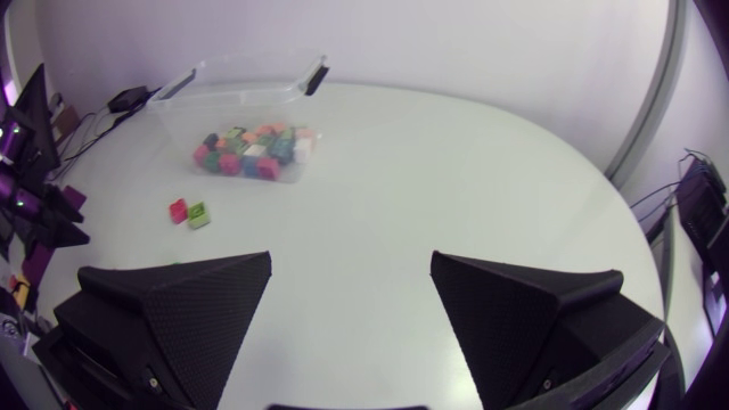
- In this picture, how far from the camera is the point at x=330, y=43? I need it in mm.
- 621mm
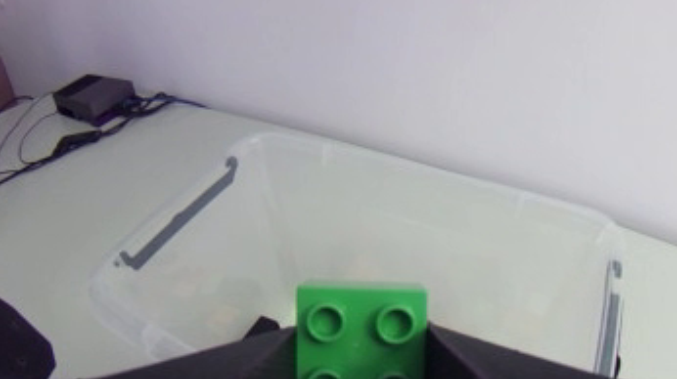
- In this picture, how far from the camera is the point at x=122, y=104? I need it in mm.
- 863mm
